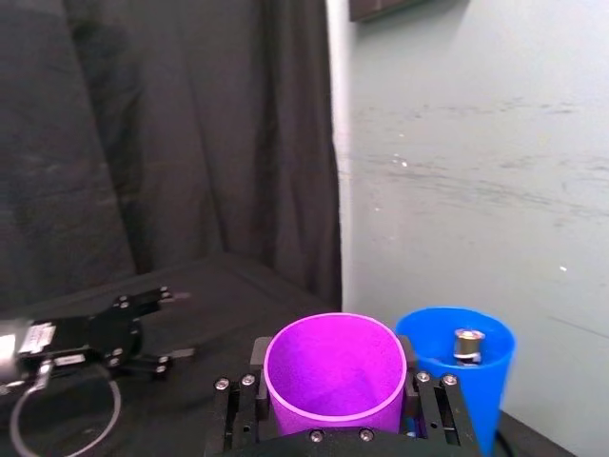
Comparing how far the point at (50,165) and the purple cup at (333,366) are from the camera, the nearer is the purple cup at (333,366).
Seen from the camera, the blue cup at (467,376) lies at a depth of 18 cm.
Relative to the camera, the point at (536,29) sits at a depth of 53 cm.
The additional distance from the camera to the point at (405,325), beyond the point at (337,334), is 7 cm.
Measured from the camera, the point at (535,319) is 63 cm away.
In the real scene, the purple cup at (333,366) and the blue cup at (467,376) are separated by 7 cm, point to point.
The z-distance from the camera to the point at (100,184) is 71 cm.
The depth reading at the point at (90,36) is 66 cm.
